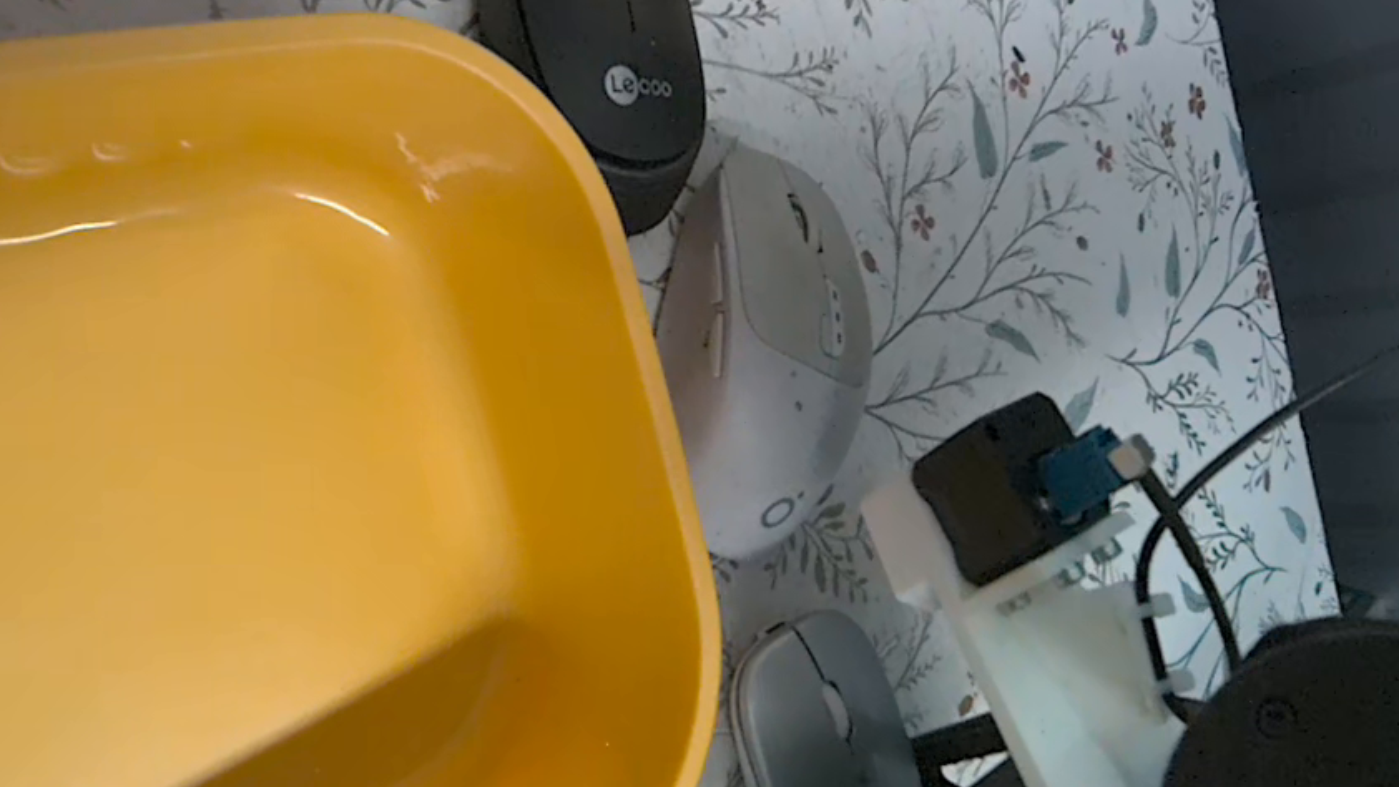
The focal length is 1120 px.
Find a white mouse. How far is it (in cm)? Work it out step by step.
Location: (768, 331)
Opposite edges: (727, 155), (804, 513)
Span in the image = √((804 - 727)² + (513 - 155)²) = 366 px
Actual span ≈ 9.4 cm
Distance = focal length · actual span / span in the image = 1120 · 9.4 / 366 = 28.8 cm
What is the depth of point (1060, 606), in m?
0.248
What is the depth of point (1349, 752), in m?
0.142
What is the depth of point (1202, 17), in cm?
53.8
